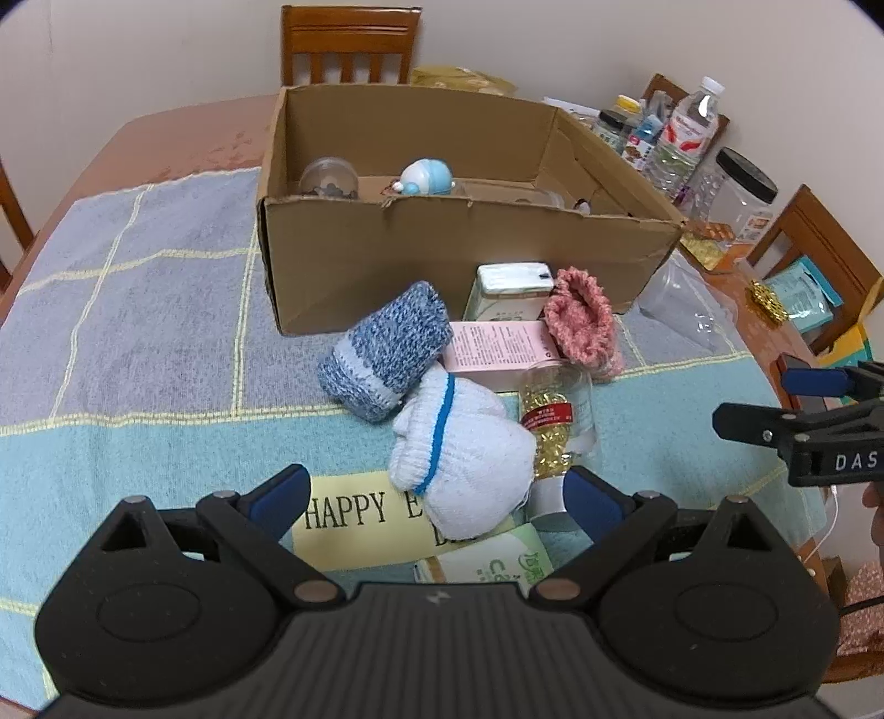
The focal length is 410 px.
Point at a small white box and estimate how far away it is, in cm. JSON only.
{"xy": [511, 290], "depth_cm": 23.7}
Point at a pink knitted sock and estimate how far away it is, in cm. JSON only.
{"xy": [578, 313], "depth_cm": 24.4}
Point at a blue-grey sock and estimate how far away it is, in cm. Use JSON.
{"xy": [382, 358], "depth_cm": 20.1}
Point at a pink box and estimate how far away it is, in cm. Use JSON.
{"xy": [486, 353], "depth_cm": 24.7}
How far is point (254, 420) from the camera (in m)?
0.226
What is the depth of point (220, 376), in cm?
23.6
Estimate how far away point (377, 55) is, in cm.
91.1
